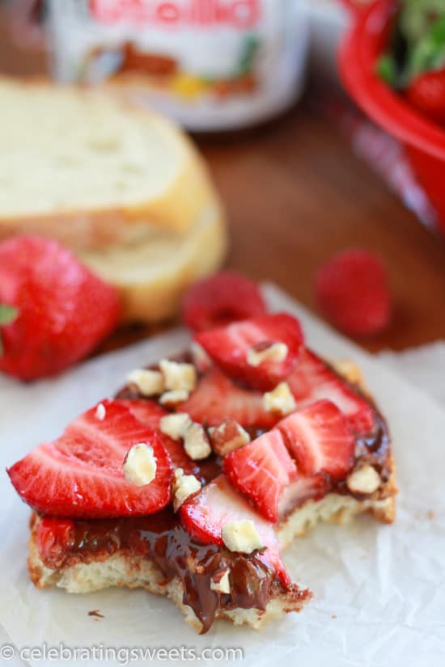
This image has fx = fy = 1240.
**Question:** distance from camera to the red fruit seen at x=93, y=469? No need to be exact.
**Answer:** 12 in

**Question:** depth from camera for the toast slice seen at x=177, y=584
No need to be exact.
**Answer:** 12 in

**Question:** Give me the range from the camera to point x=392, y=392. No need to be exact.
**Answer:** 15 in

